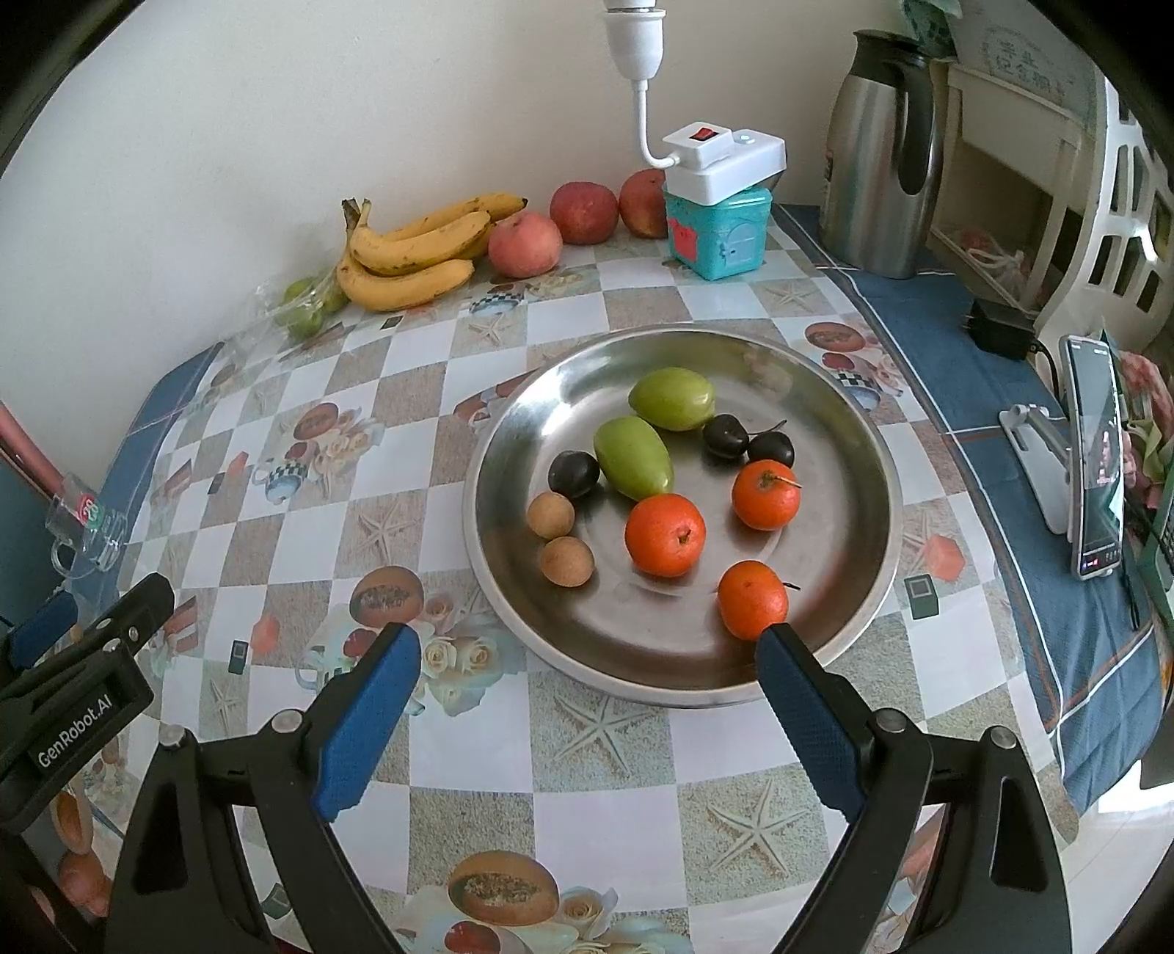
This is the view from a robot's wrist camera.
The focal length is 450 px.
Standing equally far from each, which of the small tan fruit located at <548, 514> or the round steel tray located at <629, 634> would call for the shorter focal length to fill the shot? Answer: the round steel tray
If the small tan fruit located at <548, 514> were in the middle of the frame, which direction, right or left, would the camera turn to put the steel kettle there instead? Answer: right
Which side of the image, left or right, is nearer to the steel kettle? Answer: right
